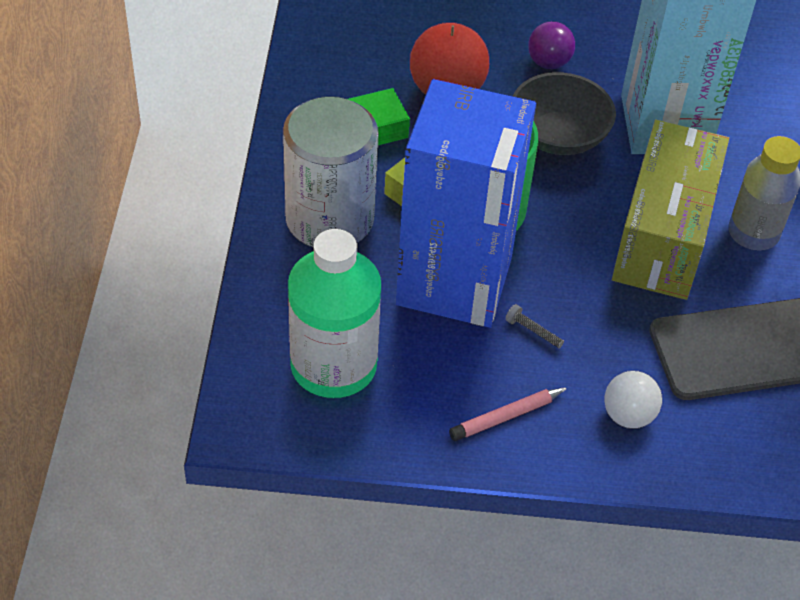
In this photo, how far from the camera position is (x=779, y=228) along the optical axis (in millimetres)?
1233

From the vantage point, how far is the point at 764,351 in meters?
1.173

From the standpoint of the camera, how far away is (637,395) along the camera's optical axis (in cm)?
110.2

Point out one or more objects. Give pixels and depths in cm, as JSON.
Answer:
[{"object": "bowl", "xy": [568, 112], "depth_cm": 133.4}, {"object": "box", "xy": [462, 201], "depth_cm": 108.1}]

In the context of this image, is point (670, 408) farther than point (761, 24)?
No

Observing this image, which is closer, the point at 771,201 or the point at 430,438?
the point at 430,438

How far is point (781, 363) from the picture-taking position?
116.7 centimetres

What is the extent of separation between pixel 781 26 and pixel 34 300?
84.6 centimetres

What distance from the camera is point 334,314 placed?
1061 mm

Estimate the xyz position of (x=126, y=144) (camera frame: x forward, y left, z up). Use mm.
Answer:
(2059, 378, 215)

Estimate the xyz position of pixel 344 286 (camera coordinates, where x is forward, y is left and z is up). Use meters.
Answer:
(1.056, 0.039, 0.010)

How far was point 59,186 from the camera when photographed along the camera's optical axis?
5.627ft

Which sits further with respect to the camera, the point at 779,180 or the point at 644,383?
the point at 779,180

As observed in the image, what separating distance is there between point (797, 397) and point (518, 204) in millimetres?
264

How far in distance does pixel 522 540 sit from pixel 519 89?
0.645 m

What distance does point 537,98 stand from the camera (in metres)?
1.330

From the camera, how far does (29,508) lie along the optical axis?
67.45 inches

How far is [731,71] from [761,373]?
259mm
